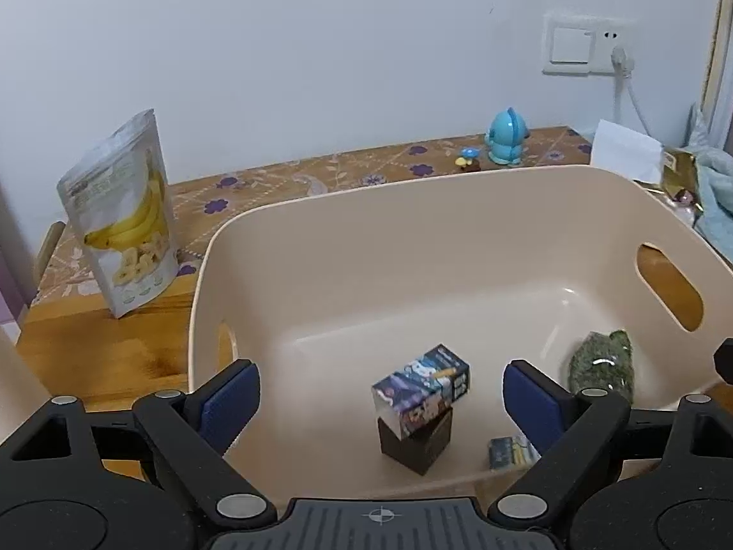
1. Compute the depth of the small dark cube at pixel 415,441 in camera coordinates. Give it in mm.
I'd say 246 mm.
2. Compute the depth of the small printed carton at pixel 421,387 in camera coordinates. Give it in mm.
I'd say 241 mm.
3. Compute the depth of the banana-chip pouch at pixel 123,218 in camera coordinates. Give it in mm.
I'd say 357 mm.
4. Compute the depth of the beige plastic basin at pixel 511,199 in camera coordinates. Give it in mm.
I'd say 337 mm.
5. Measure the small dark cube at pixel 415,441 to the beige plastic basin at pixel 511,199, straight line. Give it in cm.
Around 18.5 cm, point to point.
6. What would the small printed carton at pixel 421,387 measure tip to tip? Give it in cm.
5.6 cm or so.
